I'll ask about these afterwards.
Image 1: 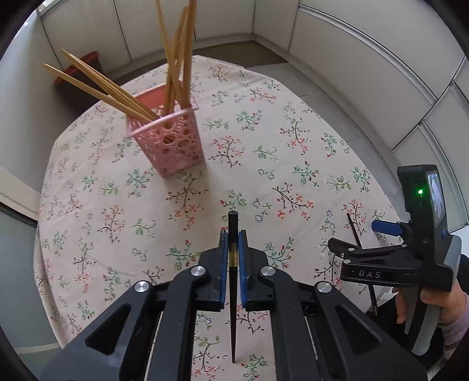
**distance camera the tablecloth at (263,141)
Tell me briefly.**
27.0 cm from the camera.

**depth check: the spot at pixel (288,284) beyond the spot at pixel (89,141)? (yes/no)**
No

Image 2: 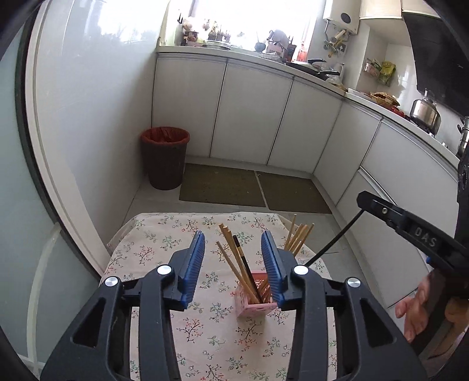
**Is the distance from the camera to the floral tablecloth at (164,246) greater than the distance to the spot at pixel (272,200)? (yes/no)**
No

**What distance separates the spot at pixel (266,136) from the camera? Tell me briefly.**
112.2 cm.

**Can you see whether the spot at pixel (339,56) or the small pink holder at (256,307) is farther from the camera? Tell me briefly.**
the spot at pixel (339,56)

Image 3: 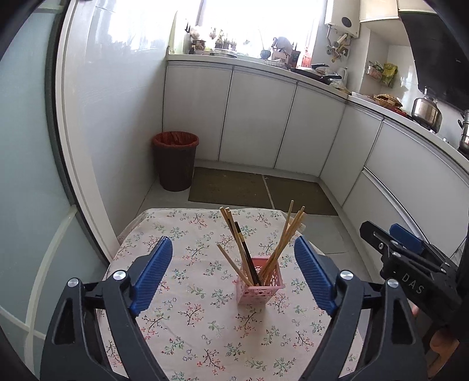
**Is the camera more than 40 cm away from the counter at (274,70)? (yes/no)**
Yes

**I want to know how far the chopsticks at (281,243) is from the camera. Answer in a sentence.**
I'd say 34.6 cm.

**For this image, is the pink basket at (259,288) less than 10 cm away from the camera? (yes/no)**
No

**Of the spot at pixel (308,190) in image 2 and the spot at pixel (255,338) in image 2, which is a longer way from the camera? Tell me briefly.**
Looks like the spot at pixel (308,190) in image 2.

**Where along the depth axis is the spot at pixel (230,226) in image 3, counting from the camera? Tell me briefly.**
Somewhere near 31.0 cm.

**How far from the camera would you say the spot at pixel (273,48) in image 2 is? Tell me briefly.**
Estimated at 112.1 cm.

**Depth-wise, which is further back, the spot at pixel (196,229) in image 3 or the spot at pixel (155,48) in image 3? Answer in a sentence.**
The spot at pixel (155,48) in image 3 is deeper.

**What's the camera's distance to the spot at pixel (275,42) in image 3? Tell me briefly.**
Roughly 98.2 cm.

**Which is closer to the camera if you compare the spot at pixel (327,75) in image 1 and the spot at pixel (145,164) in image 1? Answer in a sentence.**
The closer one is the spot at pixel (145,164) in image 1.

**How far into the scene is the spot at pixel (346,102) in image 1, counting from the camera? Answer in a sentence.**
That's 64.2 cm.

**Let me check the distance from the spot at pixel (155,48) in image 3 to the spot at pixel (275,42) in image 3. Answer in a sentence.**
The distance is about 89.8 cm.

